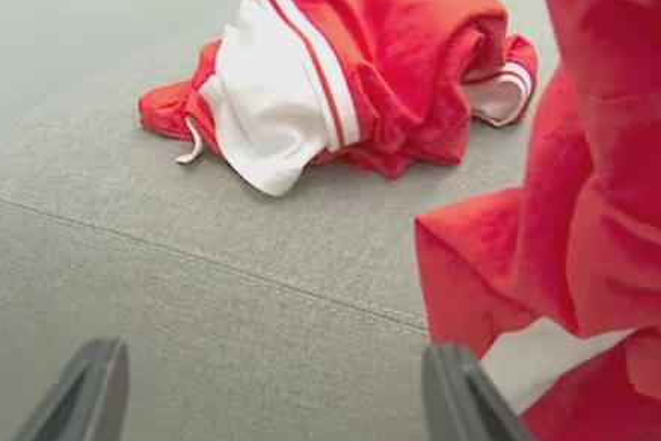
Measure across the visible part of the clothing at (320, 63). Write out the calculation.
Physical size ≈ 21.5 cm
Endpoints: (151, 91), (507, 34)
Apparent size = √((507 - 151)² + (91 - 34)²) = 361 px
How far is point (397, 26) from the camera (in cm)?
39.0
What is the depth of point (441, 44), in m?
0.37
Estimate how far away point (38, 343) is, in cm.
45.8
